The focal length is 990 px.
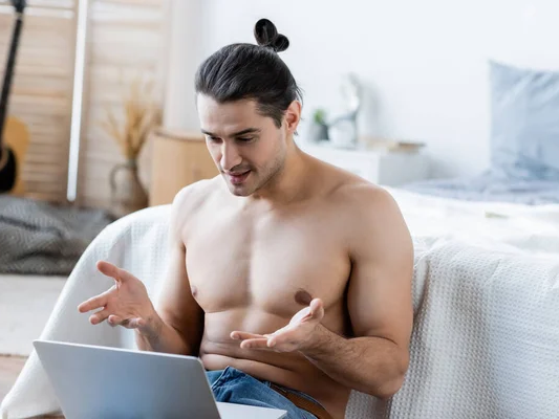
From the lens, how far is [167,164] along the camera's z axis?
13.9 ft

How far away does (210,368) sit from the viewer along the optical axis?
1651 mm

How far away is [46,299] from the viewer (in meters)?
3.53

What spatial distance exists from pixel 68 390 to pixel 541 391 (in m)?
0.75

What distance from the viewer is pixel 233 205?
173cm

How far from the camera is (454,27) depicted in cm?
401

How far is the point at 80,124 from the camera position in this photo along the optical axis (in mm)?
4860

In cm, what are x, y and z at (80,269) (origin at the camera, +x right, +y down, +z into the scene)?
(-44, 13, 218)

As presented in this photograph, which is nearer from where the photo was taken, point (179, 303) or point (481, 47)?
point (179, 303)

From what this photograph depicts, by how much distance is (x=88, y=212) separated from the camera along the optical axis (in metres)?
4.58

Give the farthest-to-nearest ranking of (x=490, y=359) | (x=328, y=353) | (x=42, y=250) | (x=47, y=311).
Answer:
(x=42, y=250), (x=47, y=311), (x=490, y=359), (x=328, y=353)

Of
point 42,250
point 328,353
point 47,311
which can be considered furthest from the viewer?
point 42,250

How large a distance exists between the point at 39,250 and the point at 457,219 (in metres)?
2.07

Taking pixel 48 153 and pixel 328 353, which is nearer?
pixel 328 353

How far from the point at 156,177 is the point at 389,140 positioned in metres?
1.04

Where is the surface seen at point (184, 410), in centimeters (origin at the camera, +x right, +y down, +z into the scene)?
(-13, 27, 131)

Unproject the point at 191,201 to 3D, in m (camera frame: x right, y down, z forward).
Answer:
(-0.16, -0.01, 1.79)

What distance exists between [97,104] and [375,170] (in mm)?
1684

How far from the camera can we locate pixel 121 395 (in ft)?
4.45

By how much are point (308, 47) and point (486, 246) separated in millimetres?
2603

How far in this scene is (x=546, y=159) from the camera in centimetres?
333

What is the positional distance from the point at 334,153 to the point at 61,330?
6.27 feet

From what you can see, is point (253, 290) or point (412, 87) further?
point (412, 87)
